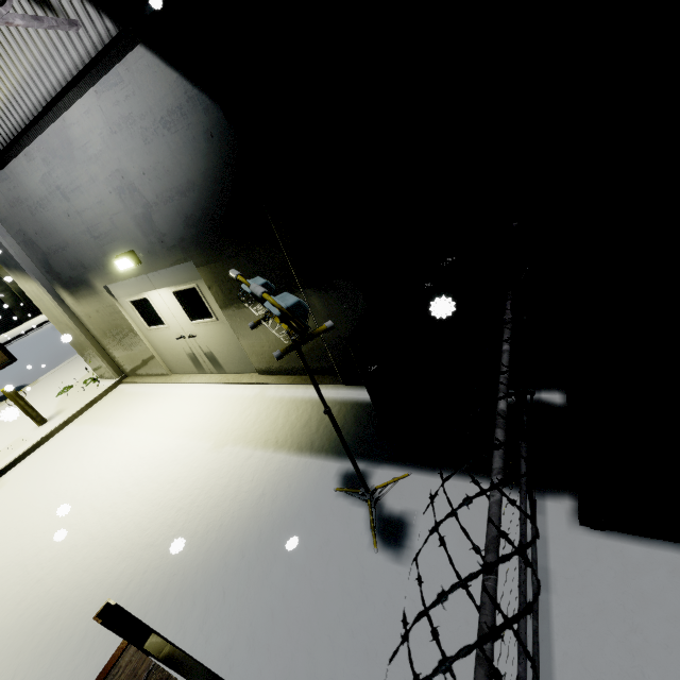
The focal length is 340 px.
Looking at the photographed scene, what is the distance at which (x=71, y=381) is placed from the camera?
10375mm

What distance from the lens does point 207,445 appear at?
554 centimetres

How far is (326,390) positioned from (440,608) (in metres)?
3.40

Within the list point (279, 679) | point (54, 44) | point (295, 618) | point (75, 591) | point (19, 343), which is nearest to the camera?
point (279, 679)

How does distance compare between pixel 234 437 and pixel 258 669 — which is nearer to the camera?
pixel 258 669

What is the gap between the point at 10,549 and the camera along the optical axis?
509cm

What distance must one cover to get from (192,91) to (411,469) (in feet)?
16.6

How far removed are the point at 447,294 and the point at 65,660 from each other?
538 centimetres

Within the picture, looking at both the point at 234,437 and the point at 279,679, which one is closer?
the point at 279,679

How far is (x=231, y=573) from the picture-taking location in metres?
3.56

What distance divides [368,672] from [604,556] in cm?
199

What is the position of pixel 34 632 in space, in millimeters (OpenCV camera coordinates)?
(-3388, 3247, 3771)

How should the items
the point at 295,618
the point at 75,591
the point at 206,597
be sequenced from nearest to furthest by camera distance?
the point at 295,618
the point at 206,597
the point at 75,591

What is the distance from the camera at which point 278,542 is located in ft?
12.0

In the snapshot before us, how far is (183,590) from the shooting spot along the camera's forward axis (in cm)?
358

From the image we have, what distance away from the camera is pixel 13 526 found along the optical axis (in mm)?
5559

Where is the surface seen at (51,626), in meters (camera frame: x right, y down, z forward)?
(-3.20, 3.18, 3.77)

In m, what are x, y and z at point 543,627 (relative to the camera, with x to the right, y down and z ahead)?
(1.44, 2.03, 2.40)

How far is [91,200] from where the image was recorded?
5785 millimetres

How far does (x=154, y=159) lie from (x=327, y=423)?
14.7 feet

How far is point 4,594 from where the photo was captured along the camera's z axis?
14.4 feet

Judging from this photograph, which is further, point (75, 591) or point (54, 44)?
point (54, 44)

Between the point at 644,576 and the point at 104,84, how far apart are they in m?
7.50
